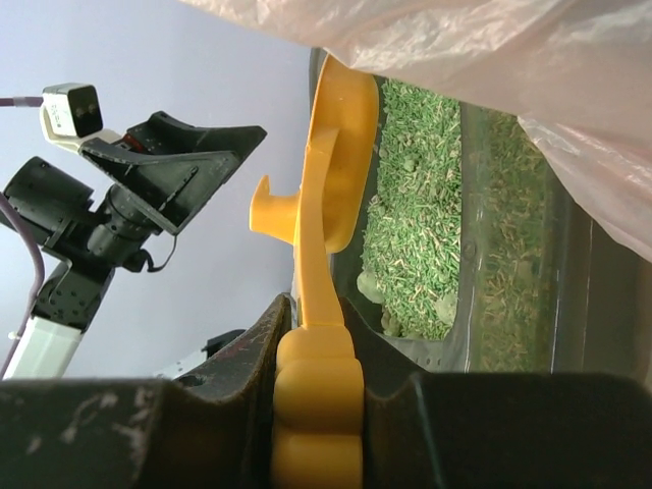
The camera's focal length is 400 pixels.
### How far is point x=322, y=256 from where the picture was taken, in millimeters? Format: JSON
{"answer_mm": 124}

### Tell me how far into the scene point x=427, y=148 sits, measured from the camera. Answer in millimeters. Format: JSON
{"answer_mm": 347}

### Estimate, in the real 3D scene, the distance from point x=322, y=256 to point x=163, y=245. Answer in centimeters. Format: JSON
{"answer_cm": 73.4}

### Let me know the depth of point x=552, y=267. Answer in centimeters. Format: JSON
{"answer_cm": 13.6}

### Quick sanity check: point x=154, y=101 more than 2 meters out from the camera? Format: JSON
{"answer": false}

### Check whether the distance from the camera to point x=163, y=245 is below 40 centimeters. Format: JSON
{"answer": false}

